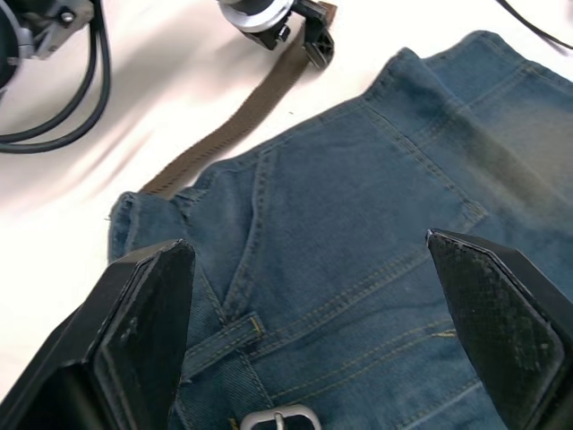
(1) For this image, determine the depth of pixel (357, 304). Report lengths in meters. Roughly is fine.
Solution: 0.21
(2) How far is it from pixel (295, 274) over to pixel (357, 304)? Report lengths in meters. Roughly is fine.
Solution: 0.04
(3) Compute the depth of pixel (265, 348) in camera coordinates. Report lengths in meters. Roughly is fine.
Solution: 0.20
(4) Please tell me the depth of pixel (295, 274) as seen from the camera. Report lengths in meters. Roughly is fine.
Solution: 0.22
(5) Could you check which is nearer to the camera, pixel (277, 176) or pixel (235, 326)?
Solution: pixel (235, 326)
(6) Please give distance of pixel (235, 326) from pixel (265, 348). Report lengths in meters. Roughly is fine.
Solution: 0.02
